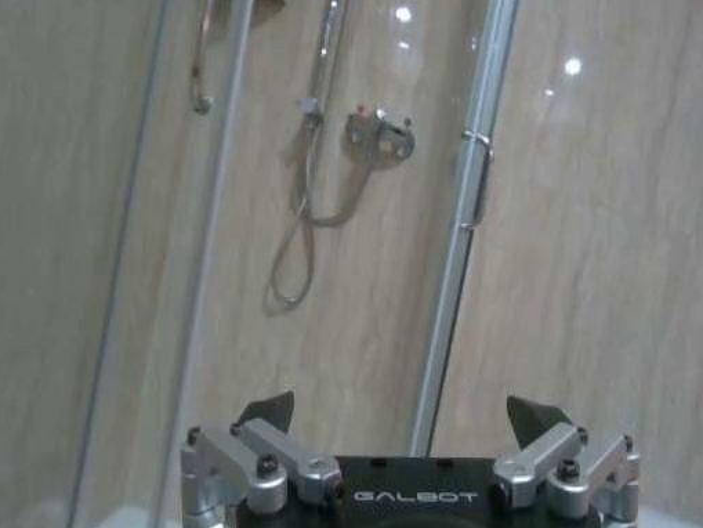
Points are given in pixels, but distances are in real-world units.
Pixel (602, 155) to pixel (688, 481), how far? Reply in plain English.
It's about 2.6 feet.

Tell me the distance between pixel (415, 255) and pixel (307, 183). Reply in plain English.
Just about 1.2 feet.

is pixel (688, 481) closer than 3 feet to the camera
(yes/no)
no

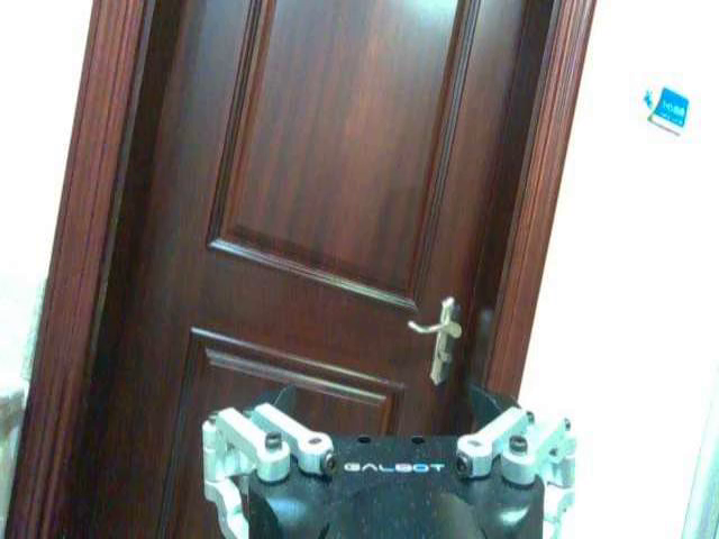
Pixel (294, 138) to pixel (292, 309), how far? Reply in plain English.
It's about 0.9 feet.

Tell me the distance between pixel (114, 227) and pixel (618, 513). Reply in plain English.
Just about 3.8 feet.

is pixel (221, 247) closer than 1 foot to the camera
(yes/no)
no

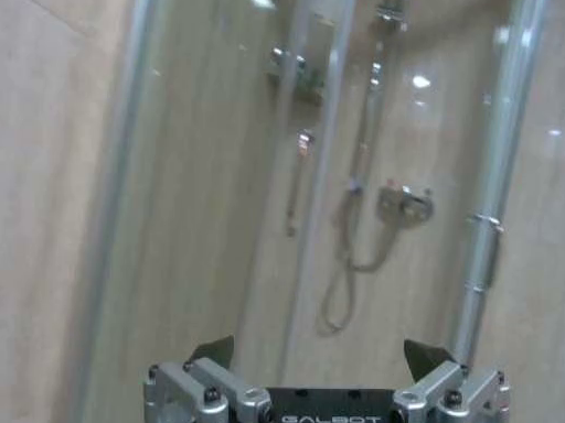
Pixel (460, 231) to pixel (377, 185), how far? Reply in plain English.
It's about 1.1 feet.

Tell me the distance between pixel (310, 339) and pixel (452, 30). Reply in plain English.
Just about 3.6 feet.

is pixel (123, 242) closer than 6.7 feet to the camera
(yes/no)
yes

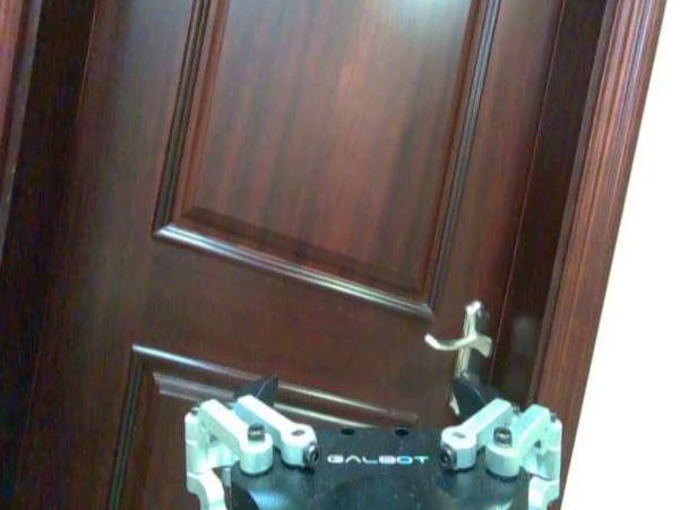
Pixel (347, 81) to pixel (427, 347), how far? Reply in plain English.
It's about 1.2 feet.

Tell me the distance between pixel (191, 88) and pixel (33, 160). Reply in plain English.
Just about 0.7 feet.

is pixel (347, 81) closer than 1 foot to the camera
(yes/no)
no

